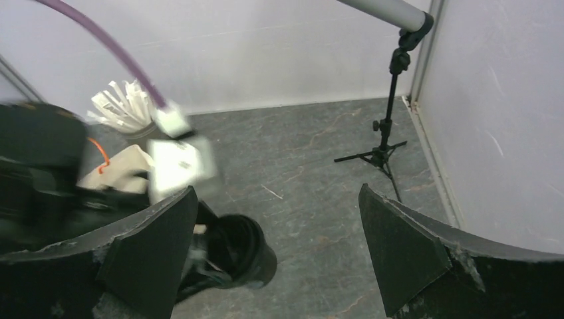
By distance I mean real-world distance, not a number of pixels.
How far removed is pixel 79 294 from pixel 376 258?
106 millimetres

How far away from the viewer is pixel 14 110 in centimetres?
16.6

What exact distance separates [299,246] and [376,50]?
0.55 meters

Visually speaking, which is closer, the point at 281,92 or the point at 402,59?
the point at 402,59

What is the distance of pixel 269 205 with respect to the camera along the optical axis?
66.9 centimetres

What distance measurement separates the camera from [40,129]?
16.8 centimetres

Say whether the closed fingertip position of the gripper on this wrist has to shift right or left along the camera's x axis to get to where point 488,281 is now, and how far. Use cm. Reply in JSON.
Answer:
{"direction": "right", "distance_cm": 4.3}

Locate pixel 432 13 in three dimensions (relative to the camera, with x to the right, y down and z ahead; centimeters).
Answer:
(35.7, -34.6, 67.0)

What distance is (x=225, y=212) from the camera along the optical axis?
2.215 feet

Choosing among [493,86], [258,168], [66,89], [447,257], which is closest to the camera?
[447,257]

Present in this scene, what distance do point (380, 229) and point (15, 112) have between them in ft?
0.69

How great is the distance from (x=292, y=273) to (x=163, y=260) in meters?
0.49

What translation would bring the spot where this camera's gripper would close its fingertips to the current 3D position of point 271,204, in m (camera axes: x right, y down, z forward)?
(-0.019, 0.085, 0.519)

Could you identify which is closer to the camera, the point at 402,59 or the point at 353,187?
the point at 402,59

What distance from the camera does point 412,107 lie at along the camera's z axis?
81.6cm

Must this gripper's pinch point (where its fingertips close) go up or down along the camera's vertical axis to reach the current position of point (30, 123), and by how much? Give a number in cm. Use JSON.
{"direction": "up", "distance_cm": 3.9}

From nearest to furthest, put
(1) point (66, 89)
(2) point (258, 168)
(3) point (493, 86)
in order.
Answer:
(3) point (493, 86), (2) point (258, 168), (1) point (66, 89)

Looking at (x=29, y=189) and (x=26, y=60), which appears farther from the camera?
(x=26, y=60)

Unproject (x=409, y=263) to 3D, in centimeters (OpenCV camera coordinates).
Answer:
(4.1, 3.3, 9.2)

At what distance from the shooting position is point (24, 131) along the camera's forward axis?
0.531 feet

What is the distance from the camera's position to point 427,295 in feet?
0.27

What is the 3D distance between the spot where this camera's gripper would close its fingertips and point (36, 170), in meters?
0.14

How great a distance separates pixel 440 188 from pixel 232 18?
2.104 feet

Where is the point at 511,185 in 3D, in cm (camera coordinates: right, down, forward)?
(36.8, 4.0, 45.4)

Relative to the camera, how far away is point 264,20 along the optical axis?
722 millimetres

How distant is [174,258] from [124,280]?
0.125 feet

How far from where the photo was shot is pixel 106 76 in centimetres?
87.3
